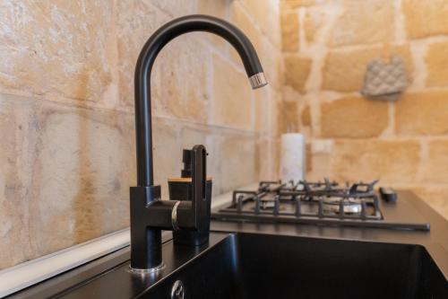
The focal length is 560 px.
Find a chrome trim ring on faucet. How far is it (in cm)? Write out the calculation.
Position in the image: (175, 215)
Edge pixels: (175, 230), (176, 201)
Size in the image = sqrt((176 - 175)^2 + (230 - 201)^2) = 29 px
Real size ≈ 4.1 cm
Distance = focal length * real size / size in the image = 560 * 4.1 / 29 = 79.2 cm
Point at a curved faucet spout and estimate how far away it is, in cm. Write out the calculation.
Position in the image: (147, 70)
Edge pixels: (138, 185), (224, 21)
Size in the image = sqrt((224 - 138)^2 + (185 - 21)^2) = 185 px
Real size ≈ 27.7 cm
Distance = focal length * real size / size in the image = 560 * 27.7 / 185 = 83.8 cm
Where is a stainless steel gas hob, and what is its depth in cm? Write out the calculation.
Position in the image: (319, 206)
Edge pixels: (215, 209), (428, 224)
Size in the image = sqrt((428 - 215)^2 + (224 - 209)^2) = 214 px
Real size ≈ 46.0 cm
Distance = focal length * real size / size in the image = 560 * 46.0 / 214 = 120.4 cm
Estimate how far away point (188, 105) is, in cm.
124.4
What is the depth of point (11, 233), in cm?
79.1
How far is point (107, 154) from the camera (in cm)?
95.5
